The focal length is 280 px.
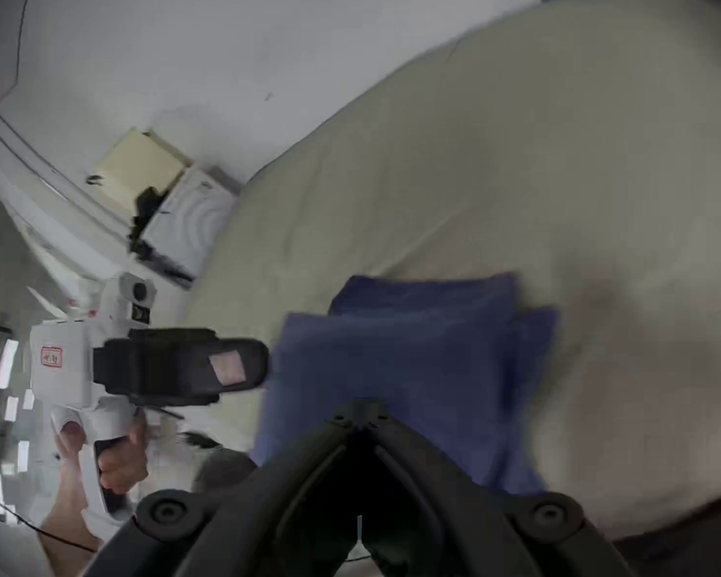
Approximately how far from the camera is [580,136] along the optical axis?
0.17m

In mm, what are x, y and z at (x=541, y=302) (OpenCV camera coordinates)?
(117, 10, 155)

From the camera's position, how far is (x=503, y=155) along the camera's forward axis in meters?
0.23

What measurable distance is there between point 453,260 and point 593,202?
0.408 feet

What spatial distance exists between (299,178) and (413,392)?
26.59 inches

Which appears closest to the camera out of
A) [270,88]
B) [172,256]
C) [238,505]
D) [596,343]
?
[238,505]

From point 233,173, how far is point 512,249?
1.74 metres

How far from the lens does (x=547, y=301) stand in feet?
0.50

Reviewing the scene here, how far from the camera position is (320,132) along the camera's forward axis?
90.3cm

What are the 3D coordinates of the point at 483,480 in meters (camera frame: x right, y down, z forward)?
(0.066, 0.105, 0.118)

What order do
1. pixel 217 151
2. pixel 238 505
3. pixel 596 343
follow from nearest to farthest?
pixel 238 505 < pixel 596 343 < pixel 217 151

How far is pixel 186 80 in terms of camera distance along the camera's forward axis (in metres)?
0.94

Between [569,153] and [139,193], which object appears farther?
[139,193]

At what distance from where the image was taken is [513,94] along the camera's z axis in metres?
0.26

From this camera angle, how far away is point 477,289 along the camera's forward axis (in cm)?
19.1

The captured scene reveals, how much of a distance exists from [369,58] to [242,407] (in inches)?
46.46

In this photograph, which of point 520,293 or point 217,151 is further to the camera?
point 217,151

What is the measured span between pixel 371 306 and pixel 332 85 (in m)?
1.12

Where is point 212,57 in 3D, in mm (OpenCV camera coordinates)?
(-678, -1037, 837)

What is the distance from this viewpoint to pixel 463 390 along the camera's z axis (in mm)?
145

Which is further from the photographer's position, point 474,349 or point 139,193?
point 139,193

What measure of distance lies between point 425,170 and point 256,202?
818mm

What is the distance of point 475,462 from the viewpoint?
12.5cm
